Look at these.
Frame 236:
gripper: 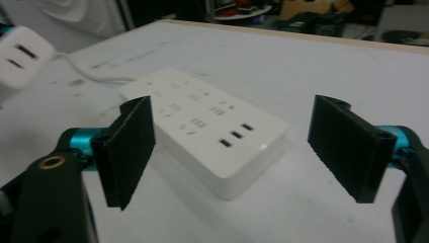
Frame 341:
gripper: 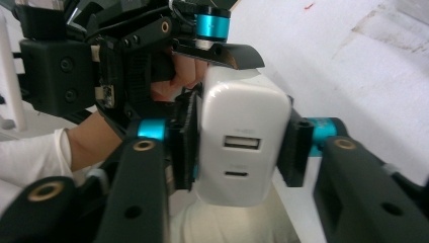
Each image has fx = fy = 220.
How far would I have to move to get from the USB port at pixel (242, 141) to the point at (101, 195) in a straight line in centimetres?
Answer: 5 cm
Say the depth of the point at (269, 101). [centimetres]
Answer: 8 cm
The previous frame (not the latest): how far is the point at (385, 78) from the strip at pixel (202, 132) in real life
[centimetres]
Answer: 27 cm
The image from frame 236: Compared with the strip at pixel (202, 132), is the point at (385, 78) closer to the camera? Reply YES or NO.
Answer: NO
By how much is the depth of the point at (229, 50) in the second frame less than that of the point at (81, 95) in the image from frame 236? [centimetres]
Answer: 26 cm
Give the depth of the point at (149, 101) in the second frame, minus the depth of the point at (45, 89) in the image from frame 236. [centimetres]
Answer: -23 cm
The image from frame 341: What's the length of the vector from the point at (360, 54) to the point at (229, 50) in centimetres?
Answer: 15 cm
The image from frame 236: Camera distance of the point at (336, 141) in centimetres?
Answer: 9 cm
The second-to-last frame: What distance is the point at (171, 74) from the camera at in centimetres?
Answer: 31 cm
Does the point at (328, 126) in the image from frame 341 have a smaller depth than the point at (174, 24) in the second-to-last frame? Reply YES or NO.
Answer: YES
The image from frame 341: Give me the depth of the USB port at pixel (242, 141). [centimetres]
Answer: 9 cm
